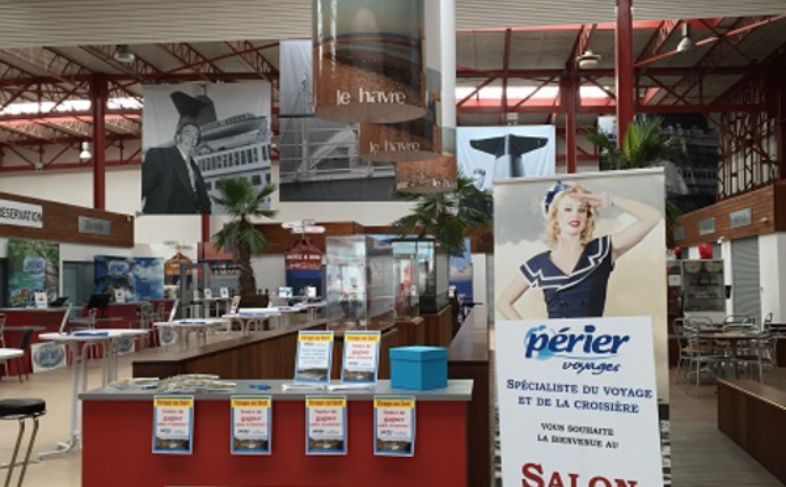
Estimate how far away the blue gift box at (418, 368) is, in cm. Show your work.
Edge pixels: (389, 368), (447, 368)
Real size ≈ 24.6 cm
Size in pixels = 447 - 389 = 58 px
Focal length ≈ 870 px
Distance from the camera = focal length · real size / size in pixels = 870 · 24.6 / 58 = 369.0 cm
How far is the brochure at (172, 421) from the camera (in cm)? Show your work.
Edge pixels: (172, 395), (172, 454)
Real size ≈ 25.3 cm
Size in pixels = 454 - 395 = 59 px
Distance from the camera = focal length · real size / size in pixels = 870 · 25.3 / 59 = 373.1 cm
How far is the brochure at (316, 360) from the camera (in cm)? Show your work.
Edge pixels: (313, 330), (313, 384)
Real size ≈ 24.1 cm
Size in pixels = 384 - 330 = 54 px
Distance from the camera = focal length · real size / size in pixels = 870 · 24.1 / 54 = 388.3 cm
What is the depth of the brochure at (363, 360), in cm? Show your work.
Edge pixels: (361, 330), (361, 383)
Real size ≈ 23.5 cm
Size in pixels = 383 - 330 = 53 px
Distance from the camera = focal length · real size / size in pixels = 870 · 23.5 / 53 = 385.8 cm
